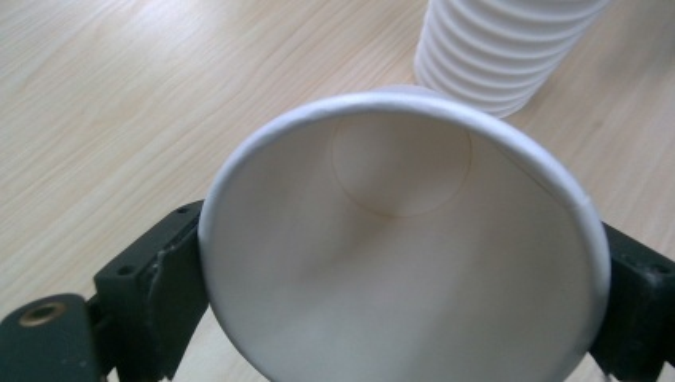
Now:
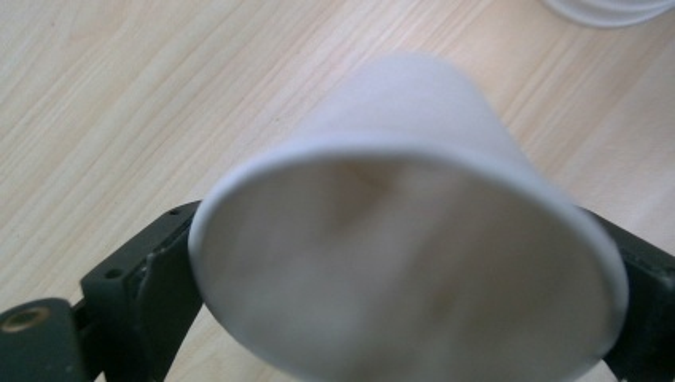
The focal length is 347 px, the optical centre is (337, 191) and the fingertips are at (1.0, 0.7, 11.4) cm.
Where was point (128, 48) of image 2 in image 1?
[137, 129]
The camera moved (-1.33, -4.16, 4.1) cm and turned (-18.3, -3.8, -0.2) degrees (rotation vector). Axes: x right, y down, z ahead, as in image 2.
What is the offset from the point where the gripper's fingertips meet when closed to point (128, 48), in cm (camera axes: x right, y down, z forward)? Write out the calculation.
Match in image 1: (137, 129)
Lens distortion: small
Without the rotation = (137, 129) rotated by (18.3, 3.8, 0.2) degrees = (146, 7)
Parallax in y = 7 - 48 = -41 px
Pixels from centre = 7 - 191 = -184 px
Depth = (focal length * move down - pixels from centre * move ahead) / parallax = (347 * (-4.16) - (-184) * 4.1) / (-41) = (-1443.52 - (-754.4)) / (-41) = -689.12 / (-41) = 16.8 cm
Right of the camera: about -10.3 cm
Down from the camera: about -7.0 cm
From the fingertips = (right, down, depth) - fingertips = (-10.3, -7.0, 16.8) - (1.0, 0.7, 11.4) = (-11.3, -7.7, 5.4) cm
Would closing now pinch that exact spot? no
